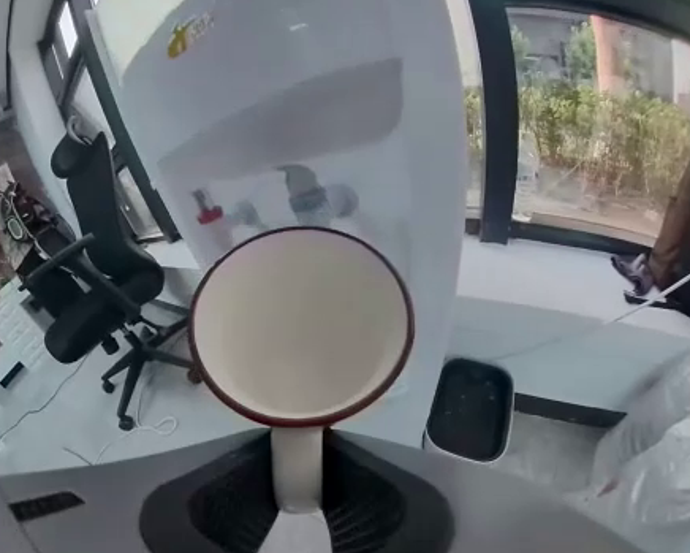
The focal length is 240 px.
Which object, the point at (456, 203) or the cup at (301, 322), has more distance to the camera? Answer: The point at (456, 203).
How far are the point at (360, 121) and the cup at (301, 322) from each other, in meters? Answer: ~0.121 m.
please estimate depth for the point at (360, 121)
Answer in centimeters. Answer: ~13.4 cm.
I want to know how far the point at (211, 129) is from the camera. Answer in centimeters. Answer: ~15.3 cm.
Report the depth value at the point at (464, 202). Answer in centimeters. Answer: ~13.3 cm.
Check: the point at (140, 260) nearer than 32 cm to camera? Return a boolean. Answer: False
